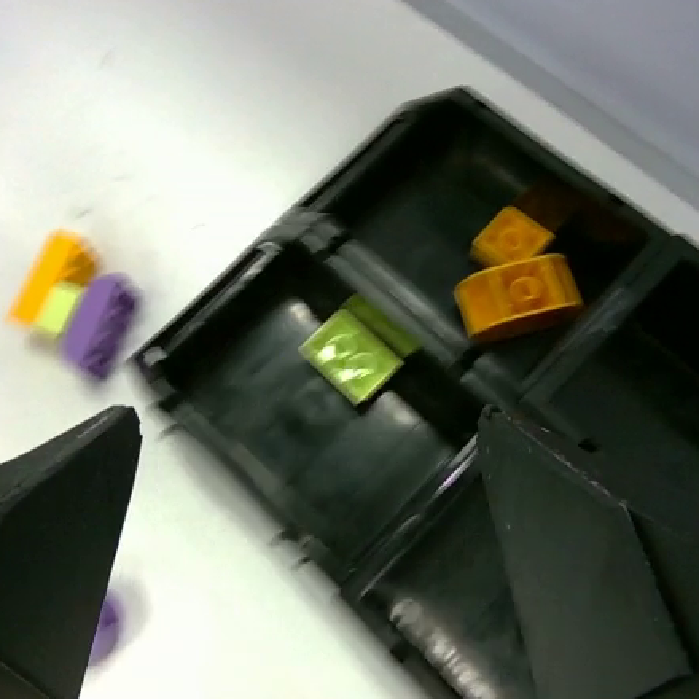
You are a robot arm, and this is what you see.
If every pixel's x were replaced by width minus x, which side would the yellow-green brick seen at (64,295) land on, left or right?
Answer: right
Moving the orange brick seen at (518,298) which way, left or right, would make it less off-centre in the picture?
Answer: left
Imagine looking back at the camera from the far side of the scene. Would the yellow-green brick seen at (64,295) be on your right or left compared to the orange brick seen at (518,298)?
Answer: right
